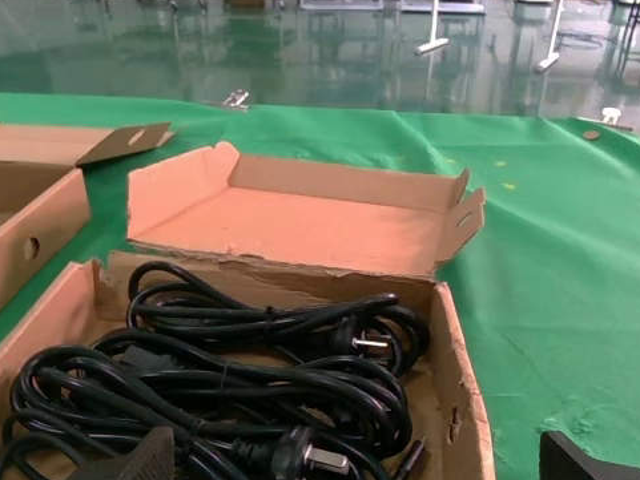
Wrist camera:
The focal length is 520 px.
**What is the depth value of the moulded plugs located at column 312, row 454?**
That's 0.24 m.

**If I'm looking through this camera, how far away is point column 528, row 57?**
It's 3.22 m away.

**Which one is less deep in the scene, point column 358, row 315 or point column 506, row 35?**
Point column 358, row 315 is closer to the camera.

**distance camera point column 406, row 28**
Close to 3.91 m.

